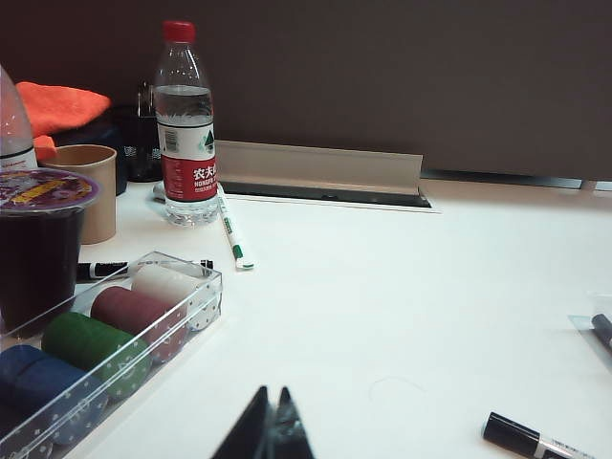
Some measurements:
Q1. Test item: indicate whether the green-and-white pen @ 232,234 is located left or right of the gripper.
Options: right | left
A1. left

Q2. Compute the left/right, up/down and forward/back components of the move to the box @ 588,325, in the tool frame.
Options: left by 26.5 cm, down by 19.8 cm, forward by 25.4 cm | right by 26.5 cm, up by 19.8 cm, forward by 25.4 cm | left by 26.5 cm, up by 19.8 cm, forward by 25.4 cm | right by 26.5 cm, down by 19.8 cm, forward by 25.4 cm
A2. right by 26.5 cm, down by 19.8 cm, forward by 25.4 cm

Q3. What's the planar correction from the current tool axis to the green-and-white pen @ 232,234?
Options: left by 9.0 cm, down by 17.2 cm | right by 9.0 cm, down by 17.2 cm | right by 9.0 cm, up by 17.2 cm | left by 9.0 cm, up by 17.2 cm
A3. left by 9.0 cm, down by 17.2 cm

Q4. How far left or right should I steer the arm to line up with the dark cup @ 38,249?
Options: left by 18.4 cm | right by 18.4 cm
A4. left by 18.4 cm

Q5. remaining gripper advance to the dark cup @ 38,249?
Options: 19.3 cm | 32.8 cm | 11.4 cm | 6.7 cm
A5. 19.3 cm

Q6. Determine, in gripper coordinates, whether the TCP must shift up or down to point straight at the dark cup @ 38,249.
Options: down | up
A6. down

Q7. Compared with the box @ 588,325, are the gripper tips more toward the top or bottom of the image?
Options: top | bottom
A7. bottom

